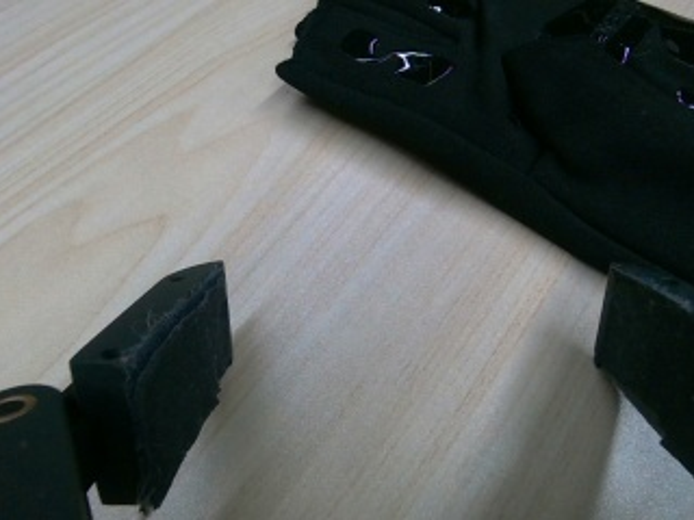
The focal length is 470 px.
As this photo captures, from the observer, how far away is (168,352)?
0.07 metres

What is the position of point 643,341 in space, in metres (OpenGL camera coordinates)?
(0.049, -0.013, -0.074)

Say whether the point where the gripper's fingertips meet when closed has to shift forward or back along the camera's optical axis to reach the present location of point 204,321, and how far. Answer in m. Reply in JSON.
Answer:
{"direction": "back", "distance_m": 0.032}

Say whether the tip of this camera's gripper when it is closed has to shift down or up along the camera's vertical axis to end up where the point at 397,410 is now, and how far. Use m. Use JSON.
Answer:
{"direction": "down", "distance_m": 0.024}

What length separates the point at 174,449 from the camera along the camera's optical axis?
2.81 inches

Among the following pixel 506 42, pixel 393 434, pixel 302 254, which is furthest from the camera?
pixel 506 42

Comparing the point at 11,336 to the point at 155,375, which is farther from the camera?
the point at 11,336

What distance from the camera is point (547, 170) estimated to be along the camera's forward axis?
4.70 inches

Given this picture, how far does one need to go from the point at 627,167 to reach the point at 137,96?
136 mm

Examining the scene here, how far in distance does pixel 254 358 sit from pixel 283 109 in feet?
0.24

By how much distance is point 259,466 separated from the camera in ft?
0.31

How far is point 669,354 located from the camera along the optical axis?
0.227 feet

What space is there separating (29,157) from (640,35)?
0.18 metres

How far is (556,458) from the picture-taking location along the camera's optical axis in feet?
0.30

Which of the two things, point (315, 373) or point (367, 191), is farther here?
point (367, 191)

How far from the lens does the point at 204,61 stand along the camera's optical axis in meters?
0.15

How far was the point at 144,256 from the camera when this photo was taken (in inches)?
4.64

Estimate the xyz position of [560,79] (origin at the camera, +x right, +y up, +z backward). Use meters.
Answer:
(0.057, 0.048, -0.122)

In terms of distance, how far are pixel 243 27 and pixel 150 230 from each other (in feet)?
0.26

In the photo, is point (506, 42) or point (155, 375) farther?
point (506, 42)

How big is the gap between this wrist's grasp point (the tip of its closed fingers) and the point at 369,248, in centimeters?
1.5

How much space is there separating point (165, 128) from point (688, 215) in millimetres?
134

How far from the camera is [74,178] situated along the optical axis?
0.427 feet

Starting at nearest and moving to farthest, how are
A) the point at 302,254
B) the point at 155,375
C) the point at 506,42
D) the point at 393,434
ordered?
the point at 155,375
the point at 393,434
the point at 302,254
the point at 506,42

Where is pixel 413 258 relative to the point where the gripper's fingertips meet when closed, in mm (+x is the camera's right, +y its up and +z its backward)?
(0, 8, -1)

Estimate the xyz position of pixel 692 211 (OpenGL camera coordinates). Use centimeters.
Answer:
(7.4, 1.0, -9.6)

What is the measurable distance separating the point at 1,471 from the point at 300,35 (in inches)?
5.42
